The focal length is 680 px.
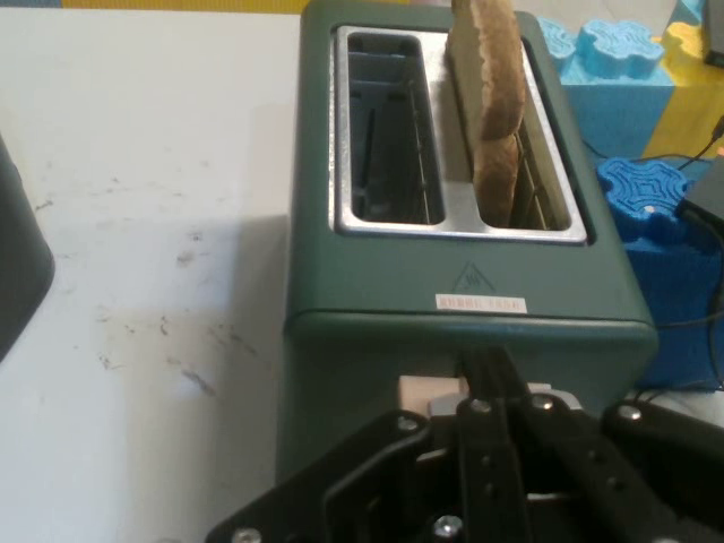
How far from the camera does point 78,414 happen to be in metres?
0.353

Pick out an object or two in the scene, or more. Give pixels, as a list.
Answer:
- lever (429, 394)

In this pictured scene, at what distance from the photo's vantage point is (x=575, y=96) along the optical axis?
1067 millimetres

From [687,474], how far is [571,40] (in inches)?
41.91

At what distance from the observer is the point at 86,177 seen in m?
0.470

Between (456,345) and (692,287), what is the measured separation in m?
0.759

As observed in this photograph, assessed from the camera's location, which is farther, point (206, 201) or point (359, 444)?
point (206, 201)

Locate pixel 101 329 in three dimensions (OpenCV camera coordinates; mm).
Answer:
(-148, 33, 389)

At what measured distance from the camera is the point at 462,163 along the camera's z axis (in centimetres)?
27.4

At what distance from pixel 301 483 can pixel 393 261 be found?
0.125 metres

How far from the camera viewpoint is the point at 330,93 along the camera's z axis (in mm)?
299

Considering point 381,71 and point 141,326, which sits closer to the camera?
point 381,71

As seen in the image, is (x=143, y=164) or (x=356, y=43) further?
(x=143, y=164)

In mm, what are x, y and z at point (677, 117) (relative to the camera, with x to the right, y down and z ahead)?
(517, -253, 1138)

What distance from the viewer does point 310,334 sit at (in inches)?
8.59

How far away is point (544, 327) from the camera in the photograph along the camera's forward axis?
0.224 metres

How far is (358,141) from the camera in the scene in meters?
0.371

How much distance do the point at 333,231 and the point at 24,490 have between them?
0.207 metres
